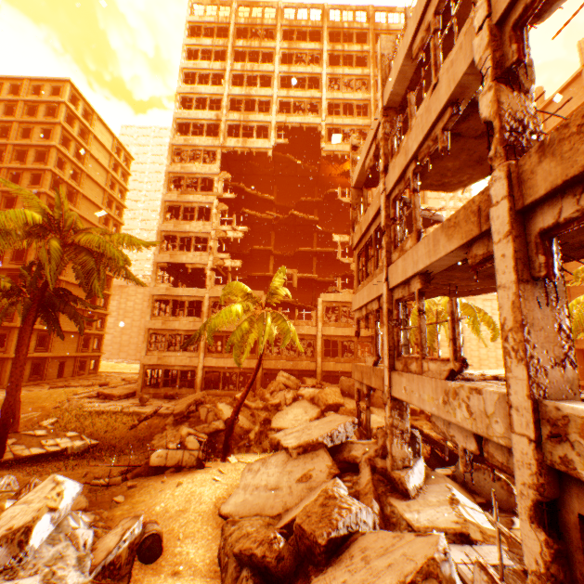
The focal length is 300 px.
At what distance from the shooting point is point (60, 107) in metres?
36.0

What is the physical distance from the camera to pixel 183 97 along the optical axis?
3044 cm

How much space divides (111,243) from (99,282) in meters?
1.93

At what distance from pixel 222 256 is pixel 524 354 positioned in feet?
84.3

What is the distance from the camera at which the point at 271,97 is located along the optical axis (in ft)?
100

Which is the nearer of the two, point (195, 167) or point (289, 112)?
point (195, 167)

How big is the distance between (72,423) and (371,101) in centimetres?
3653

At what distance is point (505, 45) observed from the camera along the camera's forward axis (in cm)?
432

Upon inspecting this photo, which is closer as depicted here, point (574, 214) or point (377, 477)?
point (574, 214)

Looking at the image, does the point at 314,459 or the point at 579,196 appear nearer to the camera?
the point at 579,196

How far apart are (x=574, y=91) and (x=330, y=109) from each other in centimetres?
2286

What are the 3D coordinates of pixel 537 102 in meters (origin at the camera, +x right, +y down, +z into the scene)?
(26.37, -20.40, 32.00)

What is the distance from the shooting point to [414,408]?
19.9 m

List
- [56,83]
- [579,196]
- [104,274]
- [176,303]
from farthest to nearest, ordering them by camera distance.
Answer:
[56,83] > [176,303] > [104,274] > [579,196]

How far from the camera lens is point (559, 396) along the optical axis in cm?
345

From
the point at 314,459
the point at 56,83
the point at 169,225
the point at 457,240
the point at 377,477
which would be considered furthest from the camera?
the point at 56,83

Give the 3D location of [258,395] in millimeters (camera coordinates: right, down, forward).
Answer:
(-2423, 7503, 21462)

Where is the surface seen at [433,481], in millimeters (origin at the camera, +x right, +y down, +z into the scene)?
(3705, 4976, 7825)

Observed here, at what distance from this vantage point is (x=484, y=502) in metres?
7.32

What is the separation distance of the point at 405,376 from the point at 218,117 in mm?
31613

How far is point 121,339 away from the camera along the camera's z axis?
69751 mm

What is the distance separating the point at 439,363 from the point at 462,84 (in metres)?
5.22

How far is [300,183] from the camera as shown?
35.7 meters
